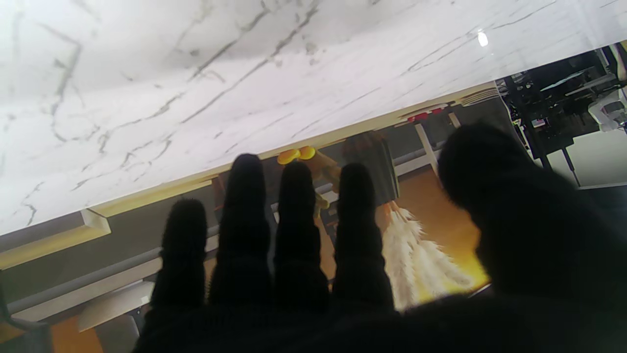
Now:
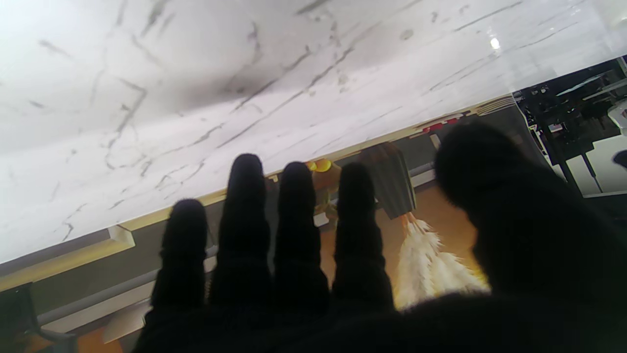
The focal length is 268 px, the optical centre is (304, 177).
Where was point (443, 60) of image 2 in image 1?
[418, 34]
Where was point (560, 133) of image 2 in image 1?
[542, 128]
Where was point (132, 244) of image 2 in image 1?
[108, 231]
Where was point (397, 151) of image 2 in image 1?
[382, 140]
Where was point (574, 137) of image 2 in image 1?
[555, 131]
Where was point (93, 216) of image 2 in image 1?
[55, 197]
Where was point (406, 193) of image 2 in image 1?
[390, 182]
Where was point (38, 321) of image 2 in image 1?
[9, 309]
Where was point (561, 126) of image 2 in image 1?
[544, 122]
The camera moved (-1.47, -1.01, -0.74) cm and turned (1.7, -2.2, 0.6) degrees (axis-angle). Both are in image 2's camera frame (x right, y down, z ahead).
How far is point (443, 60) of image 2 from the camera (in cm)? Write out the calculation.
Match in image 1: (418, 34)
Lens distortion: small
Corrected for the turn = (418, 34) rotated by (-1.7, 2.2, -0.6) degrees = (427, 41)
Shift in y = 41 - 60 = -19 px
Pixels from centre = 41 - 177 = -136 px
Depth = (focal length * move down - pixels from centre * move ahead) / shift = (268 * (-1.01) - (-136) * (-0.74)) / (-19) = (-270.68 - 100.64) / (-19) = -371.32 / (-19) = 19.5 cm
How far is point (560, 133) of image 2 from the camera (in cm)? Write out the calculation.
Match in image 1: (542, 128)
Lens distortion: small
Corrected for the turn = (542, 128) rotated by (-1.7, 2.2, -0.6) degrees = (559, 132)
Shift in x = 559 - 560 = -1 px, too small to triangulate
Depth by eye ~ 236.2 cm
